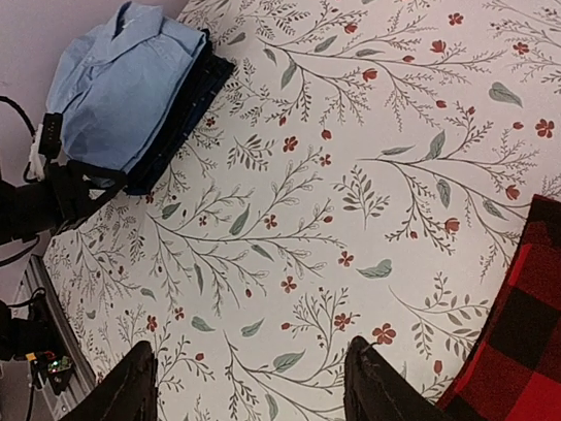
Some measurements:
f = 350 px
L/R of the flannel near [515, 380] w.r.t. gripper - Right
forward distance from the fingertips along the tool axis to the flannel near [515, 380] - 1.0 centimeters
